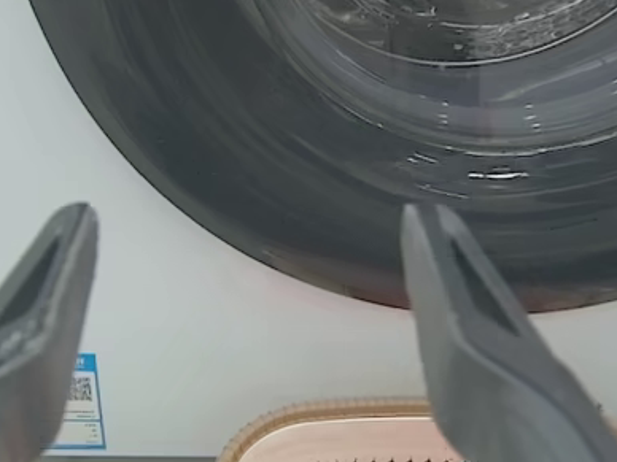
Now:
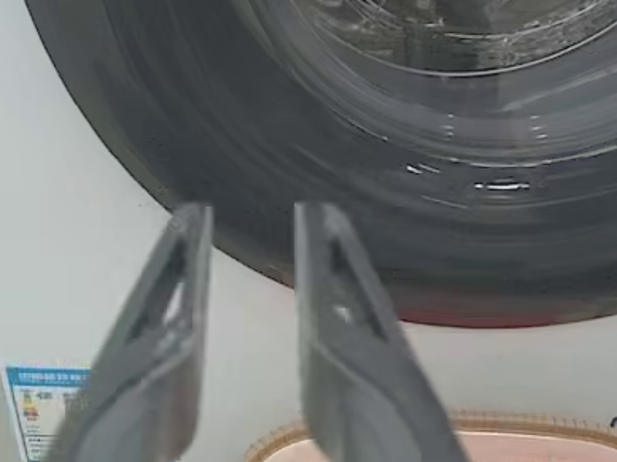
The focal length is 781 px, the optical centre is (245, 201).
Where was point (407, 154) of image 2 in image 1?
[400, 143]
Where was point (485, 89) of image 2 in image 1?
[480, 79]
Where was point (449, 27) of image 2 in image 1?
[442, 17]
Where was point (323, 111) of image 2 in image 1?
[317, 99]
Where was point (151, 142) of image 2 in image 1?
[146, 127]
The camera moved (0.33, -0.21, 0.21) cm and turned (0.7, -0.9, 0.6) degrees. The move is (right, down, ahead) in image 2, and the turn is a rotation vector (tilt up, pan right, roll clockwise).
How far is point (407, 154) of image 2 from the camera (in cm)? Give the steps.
Match in image 1: (400, 143)
Lens distortion: small
With the camera's turn undone = (400, 143) rotated by (-0.7, 0.9, -0.6) degrees = (412, 151)
Disparity in x = 412 - 407 = 5 px, too small to triangulate
Depth ~ 42.8 cm
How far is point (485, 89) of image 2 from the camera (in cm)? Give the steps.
Match in image 1: (480, 79)
Lens distortion: small
With the camera's turn undone = (480, 79) rotated by (-0.7, 0.9, -0.6) degrees = (492, 86)
Disparity in x = 492 - 485 = 7 px, too small to triangulate
Depth ~ 43.5 cm
